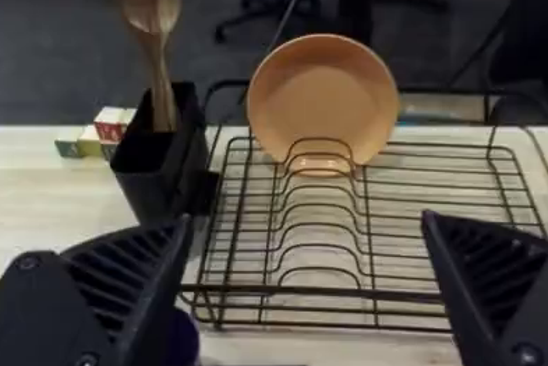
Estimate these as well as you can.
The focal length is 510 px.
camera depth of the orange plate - 60.3 cm
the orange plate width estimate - 17.2 cm
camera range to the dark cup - 38.7 cm
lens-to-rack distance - 57.2 cm
